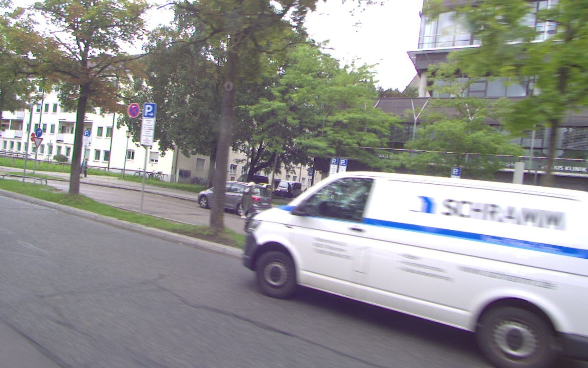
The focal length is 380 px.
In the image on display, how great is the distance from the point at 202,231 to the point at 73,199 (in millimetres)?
6222

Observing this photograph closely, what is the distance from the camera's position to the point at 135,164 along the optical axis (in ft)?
146

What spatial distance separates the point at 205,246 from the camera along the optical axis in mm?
8688

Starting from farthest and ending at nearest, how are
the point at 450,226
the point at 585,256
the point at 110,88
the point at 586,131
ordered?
the point at 586,131
the point at 110,88
the point at 450,226
the point at 585,256

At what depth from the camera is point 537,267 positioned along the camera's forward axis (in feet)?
12.9

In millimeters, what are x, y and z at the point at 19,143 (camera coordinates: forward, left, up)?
(58207, 43223, 6153)

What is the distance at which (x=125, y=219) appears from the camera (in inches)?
419

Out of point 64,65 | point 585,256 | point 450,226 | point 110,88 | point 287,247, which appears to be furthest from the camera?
point 110,88

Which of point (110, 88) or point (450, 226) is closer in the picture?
point (450, 226)

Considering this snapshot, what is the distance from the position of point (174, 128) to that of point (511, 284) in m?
24.7

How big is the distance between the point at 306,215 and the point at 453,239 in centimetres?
188

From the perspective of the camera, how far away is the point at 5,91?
16.5 metres

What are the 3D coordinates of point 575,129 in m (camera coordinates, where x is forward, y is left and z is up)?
(25.46, -18.53, 3.43)

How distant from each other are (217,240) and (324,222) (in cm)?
454

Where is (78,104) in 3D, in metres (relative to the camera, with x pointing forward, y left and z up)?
(13.26, 7.67, 2.72)

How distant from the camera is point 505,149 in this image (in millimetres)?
18420

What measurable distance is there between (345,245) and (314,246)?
0.46 m

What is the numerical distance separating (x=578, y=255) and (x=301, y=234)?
3.08 metres

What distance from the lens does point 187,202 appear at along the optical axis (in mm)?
21569

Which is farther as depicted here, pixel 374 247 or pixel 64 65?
pixel 64 65

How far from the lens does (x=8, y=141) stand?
59.3m

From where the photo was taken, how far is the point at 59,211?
1150cm

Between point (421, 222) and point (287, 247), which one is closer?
point (421, 222)
